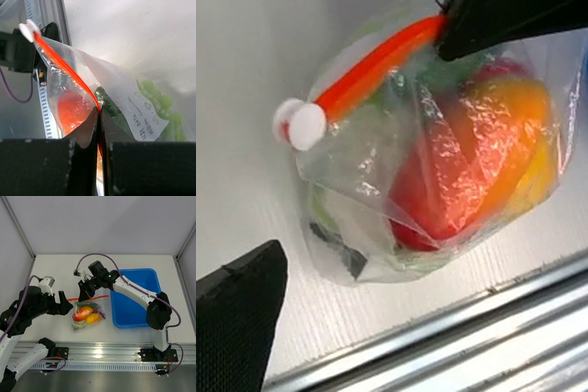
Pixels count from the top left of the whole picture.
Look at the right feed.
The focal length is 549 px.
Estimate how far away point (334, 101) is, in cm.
20.1
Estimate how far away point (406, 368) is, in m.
0.42
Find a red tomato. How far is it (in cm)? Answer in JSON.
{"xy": [443, 175], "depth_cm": 25.6}
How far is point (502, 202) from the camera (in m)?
0.27
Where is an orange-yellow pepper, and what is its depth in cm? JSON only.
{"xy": [519, 117], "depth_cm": 26.6}
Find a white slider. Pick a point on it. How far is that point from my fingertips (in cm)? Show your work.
Where the fingertips would meet: pixel (448, 238), depth ≈ 14.9 cm
White slider: pixel (300, 124), depth ≈ 19.3 cm
Forward = object depth − fingertip depth = 19.3 − 14.9 = 4.4 cm
Right of the fingertips ≈ -5.2 cm
Down from the fingertips ≈ -3.5 cm
Total distance = √(forward² + right² + down²) = √(4.4² + (-5.2)² + (-3.5)²) = 7.7 cm
